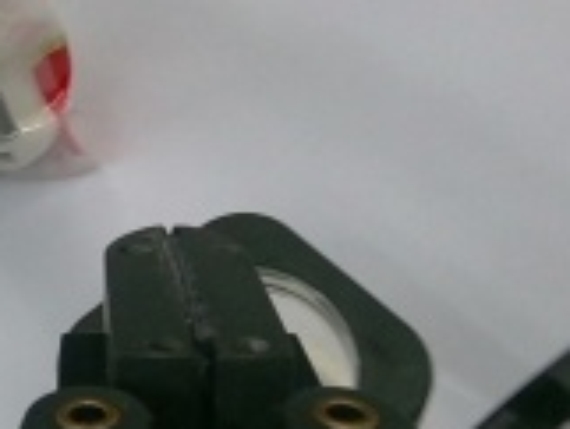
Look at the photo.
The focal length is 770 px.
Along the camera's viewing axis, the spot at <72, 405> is 7.2 cm out.
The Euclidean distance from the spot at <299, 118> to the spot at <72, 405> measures 26.9 cm.
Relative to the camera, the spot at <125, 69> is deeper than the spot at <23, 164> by 5.2 cm.
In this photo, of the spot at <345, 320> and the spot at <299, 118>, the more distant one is the spot at <299, 118>.
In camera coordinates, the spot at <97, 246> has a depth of 30.3 cm.
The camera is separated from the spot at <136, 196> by 31.6 cm.
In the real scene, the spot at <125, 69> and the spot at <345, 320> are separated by 21.5 cm, point to point.
